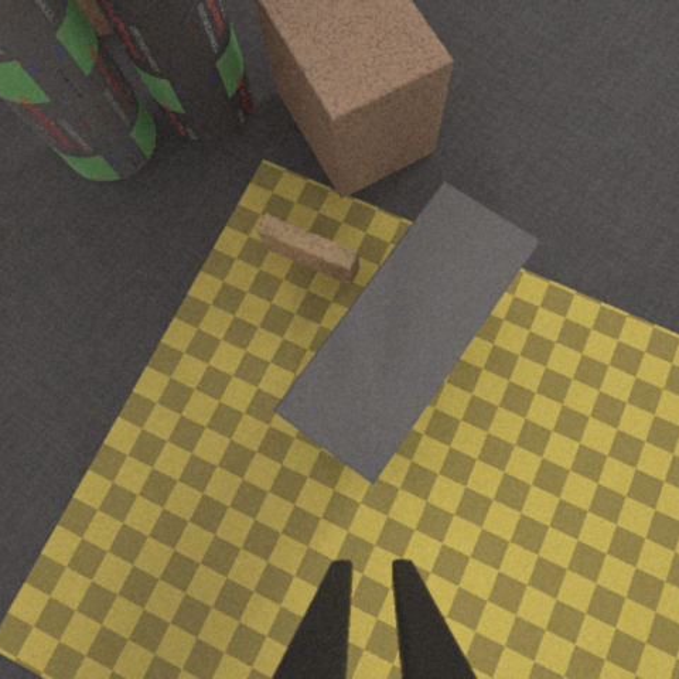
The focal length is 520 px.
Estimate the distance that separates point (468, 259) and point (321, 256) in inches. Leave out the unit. 3.4
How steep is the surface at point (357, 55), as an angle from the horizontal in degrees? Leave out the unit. 0
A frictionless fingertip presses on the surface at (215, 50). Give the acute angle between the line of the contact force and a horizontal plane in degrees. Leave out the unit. 0
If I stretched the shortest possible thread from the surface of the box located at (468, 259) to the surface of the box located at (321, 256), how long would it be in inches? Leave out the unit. 0.9
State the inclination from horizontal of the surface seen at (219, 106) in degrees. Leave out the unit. 90
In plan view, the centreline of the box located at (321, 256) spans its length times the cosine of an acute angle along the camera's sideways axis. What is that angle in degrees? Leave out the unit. 26
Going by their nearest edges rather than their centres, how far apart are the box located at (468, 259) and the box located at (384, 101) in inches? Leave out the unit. 2.0
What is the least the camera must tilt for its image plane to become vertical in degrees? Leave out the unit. 77
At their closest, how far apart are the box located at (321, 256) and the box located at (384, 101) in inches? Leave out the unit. 1.3
